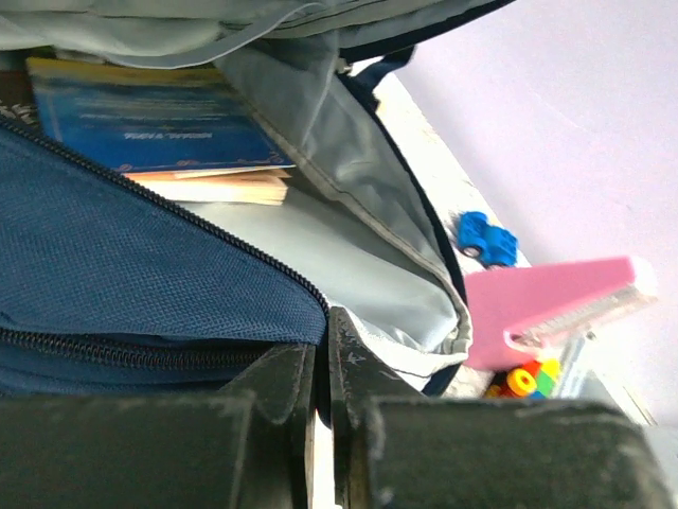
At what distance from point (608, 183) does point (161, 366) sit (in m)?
0.65

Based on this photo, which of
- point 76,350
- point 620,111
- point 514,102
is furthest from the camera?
point 514,102

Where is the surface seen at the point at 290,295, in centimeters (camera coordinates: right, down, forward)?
(-1.2, 1.0, 11.1)

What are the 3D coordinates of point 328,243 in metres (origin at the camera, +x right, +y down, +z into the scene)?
(-0.005, -0.006, 0.233)

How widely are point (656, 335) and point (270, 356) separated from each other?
0.75 meters

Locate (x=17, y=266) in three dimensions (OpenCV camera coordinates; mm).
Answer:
(-82, 3, 113)

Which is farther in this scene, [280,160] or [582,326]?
[582,326]

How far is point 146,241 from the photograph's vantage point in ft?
0.37

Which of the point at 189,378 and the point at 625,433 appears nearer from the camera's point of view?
the point at 625,433

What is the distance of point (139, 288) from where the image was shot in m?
0.11

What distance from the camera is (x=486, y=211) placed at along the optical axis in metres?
0.68

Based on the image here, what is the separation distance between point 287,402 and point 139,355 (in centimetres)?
5.9

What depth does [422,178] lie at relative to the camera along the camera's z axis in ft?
2.01

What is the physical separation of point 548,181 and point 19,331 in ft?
2.19

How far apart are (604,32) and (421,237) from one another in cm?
46.9

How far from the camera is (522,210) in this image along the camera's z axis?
0.69 meters

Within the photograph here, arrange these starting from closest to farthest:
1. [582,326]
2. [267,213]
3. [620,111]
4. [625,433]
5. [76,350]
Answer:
[625,433]
[76,350]
[267,213]
[582,326]
[620,111]

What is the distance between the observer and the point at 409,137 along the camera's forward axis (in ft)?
2.07

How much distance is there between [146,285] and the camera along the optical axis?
4.32 inches

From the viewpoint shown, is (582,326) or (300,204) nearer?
(300,204)

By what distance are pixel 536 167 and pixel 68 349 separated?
2.147ft

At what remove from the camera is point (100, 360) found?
11.4cm

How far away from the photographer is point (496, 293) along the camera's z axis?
20.15 inches
